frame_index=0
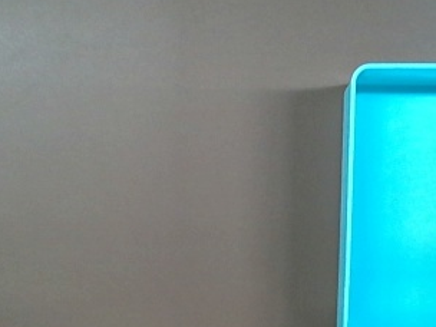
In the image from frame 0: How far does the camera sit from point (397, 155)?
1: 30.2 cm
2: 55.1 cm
2
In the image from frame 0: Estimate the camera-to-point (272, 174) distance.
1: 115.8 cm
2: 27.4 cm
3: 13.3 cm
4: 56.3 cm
4
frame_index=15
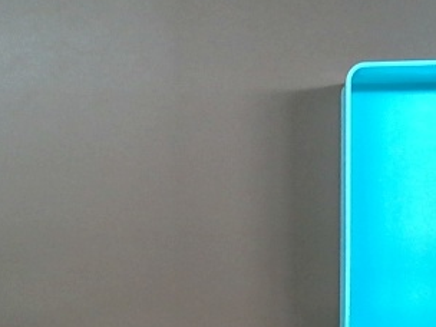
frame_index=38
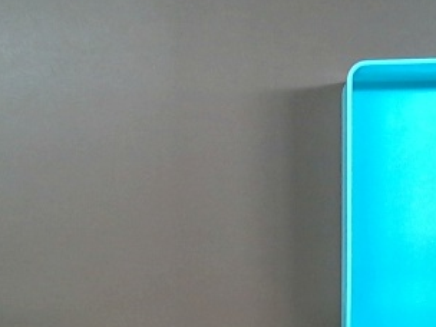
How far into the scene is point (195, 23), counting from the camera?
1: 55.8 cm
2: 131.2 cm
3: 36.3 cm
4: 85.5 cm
1
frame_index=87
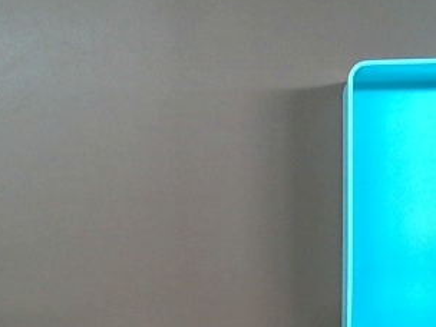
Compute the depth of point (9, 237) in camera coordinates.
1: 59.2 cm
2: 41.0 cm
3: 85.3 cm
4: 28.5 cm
1
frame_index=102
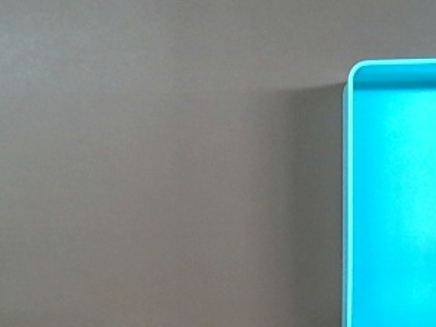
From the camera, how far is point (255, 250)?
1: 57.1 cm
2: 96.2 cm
1
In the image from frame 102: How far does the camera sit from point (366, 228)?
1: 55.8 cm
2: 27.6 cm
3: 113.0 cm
1
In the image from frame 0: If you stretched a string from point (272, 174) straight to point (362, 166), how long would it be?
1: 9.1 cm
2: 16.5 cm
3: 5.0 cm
1
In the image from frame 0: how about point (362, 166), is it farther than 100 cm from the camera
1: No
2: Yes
1
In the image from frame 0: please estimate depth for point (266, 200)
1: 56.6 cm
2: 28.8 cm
1
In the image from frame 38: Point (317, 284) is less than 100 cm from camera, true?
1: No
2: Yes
2
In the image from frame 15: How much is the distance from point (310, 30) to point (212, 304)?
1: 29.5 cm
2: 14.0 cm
1
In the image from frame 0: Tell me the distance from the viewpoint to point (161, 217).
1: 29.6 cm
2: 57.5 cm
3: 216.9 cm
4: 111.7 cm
2
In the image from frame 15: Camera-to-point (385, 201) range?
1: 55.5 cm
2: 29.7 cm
1
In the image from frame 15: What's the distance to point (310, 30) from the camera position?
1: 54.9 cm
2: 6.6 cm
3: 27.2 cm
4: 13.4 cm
1
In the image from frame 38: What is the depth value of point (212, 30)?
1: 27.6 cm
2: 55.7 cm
2
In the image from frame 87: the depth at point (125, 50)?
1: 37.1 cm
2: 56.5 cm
2
